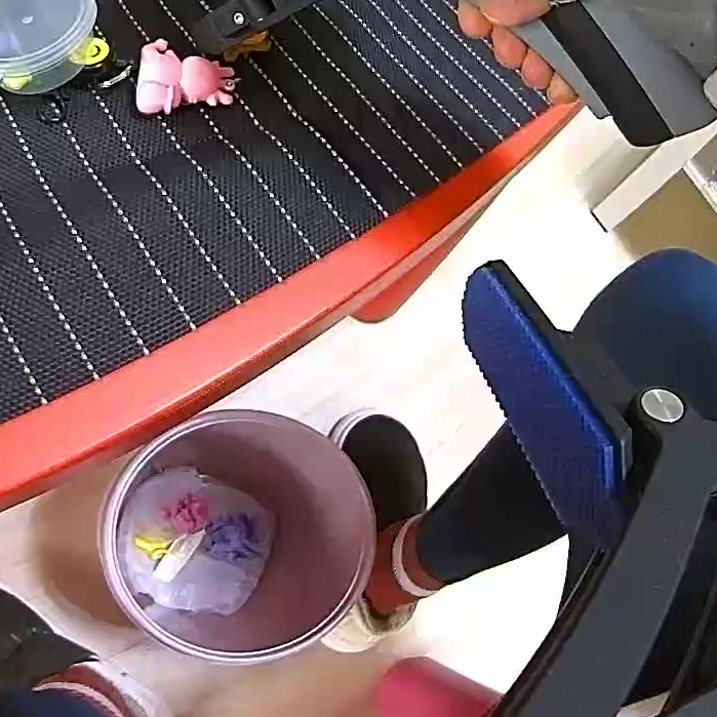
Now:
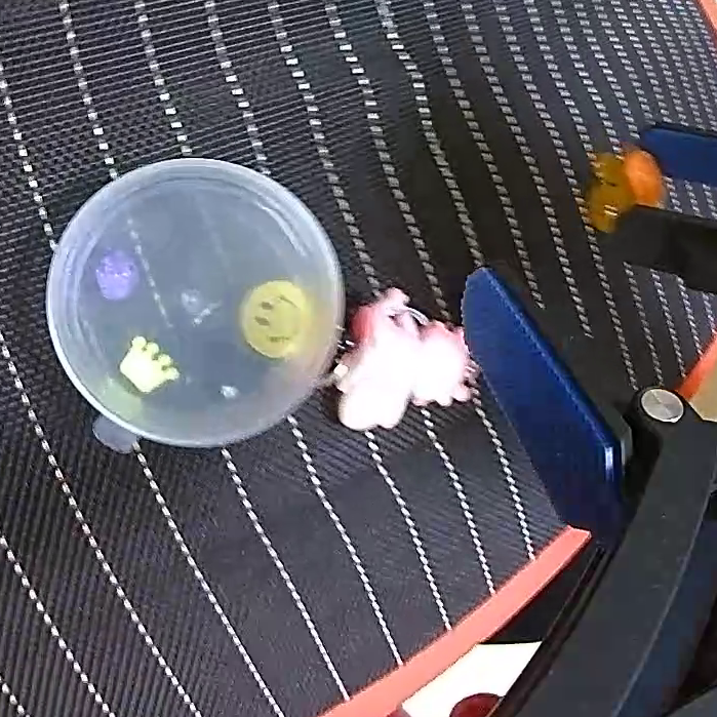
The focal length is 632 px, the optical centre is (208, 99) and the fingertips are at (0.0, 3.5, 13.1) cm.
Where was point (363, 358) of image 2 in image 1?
[142, 70]
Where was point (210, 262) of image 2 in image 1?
[35, 5]
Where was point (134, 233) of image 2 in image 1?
[0, 3]
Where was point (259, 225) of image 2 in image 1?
out of view
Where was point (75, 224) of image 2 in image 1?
out of view
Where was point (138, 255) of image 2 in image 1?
[2, 9]
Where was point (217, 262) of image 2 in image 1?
[39, 4]
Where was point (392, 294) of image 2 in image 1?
[158, 41]
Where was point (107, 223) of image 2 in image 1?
out of view
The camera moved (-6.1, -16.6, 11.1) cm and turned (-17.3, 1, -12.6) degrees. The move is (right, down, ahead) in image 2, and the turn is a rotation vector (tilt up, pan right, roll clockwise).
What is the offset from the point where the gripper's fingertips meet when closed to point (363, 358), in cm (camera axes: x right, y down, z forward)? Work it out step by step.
Match in image 1: (142, 70)
Lens distortion: noticeable, but triangulation still works here
With the camera's turn undone = (142, 70) rotated by (17.3, -1, 12.6) degrees = (157, -145)
Shift in y = -145 − 358 = -503 px
Pixels from centre = -145 − 99 = -244 px
Depth = (focal length × move down − pixels from centre × move ahead) ÷ shift = (632 × (-16.6) − (-244) × 11.1) ÷ (-503) = (-10491.2 − (-2708.4)) ÷ (-503) = -7782.8 ÷ (-503) = 15.5 cm
Right of the camera ≈ 4.1 cm
Down from the camera ≈ 6.9 cm
From the fingertips = (right, down, depth) − fingertips = (4.1, 6.9, 15.5) − (0.0, 3.5, 13.1) = (4.1, 3.4, 2.4) cm
If I closed now, would that point be between the fingertips? no
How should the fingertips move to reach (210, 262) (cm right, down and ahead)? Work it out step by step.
Match in image 1: (35, 5)
Lens distortion: small
With the camera's turn undone = (35, 5) rotated by (17.3, -1, 12.6) degrees = (54, -248)
Shift in y = -248 − 262 = -510 px
Pixels from centre = -248 − 99 = -347 px
Depth = (focal length × move down − pixels from centre × move ahead) ÷ shift = (632 × (-16.6) − (-347) × 11.1) ÷ (-510) = (-10491.2 − (-3851.7)) ÷ (-510) = -6639.5 ÷ (-510) = 13.0 cm
Right of the camera = (x − centre x) × depth ÷ focal length = (210 − 208) × 13.0 ÷ 632 = 0.0 cm
Down from the camera = (y − centre y) × depth ÷ focal length = (262 − 99) × 13.0 ÷ 632 = 3.4 cm
From the fingertips = (right, down, depth) − fingertips = (0.0, 3.4, 13.0) − (0.0, 3.5, 13.1) = (0.0, -0.1, -0.1) cm
If I closed now, would that point be between the fingertips? yes
